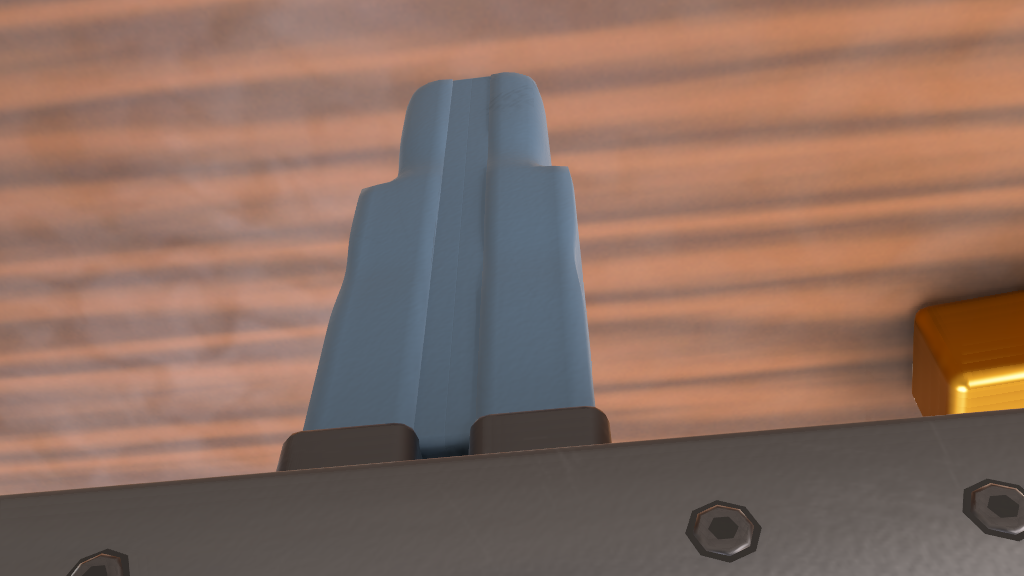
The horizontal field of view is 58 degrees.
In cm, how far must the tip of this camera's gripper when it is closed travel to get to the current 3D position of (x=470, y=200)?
3.8

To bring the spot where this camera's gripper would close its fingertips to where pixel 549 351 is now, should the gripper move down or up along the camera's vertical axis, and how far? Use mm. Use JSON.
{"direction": "down", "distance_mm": 28}

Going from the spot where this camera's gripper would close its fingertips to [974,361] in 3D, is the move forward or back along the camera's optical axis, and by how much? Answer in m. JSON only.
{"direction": "forward", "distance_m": 0.176}

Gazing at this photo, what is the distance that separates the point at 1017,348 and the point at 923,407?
4.9 cm

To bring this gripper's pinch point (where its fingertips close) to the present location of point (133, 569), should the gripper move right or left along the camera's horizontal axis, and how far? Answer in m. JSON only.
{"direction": "left", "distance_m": 0.022}

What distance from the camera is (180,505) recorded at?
0.226 feet

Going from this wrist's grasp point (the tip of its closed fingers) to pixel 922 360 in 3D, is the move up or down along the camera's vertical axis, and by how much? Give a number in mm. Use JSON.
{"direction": "down", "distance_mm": 49}

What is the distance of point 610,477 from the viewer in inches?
2.60

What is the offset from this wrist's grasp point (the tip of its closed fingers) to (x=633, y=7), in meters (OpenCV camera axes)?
(0.042, -0.064, 0.134)

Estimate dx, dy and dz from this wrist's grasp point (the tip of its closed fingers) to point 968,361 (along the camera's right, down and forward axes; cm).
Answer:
(16.5, 4.8, 17.6)

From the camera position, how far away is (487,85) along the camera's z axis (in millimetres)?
140

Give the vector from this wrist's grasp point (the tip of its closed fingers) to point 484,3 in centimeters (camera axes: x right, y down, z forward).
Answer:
(-0.4, -6.5, 13.3)

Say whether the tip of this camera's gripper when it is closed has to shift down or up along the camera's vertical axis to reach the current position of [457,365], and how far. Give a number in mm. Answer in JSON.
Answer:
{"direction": "down", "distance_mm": 30}

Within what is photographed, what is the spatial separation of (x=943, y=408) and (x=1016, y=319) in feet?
0.136

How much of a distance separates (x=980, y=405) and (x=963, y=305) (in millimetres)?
41

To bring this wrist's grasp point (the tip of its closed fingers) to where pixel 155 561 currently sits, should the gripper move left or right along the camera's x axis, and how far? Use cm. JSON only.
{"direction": "left", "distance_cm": 2.1}

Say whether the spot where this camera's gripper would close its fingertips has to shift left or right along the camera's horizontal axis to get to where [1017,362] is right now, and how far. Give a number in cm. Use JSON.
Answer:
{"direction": "right", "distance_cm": 18.0}

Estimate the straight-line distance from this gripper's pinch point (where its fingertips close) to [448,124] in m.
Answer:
0.021

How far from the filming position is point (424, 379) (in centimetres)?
9.1

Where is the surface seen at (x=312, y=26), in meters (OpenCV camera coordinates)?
(-0.062, -0.081, 0.290)
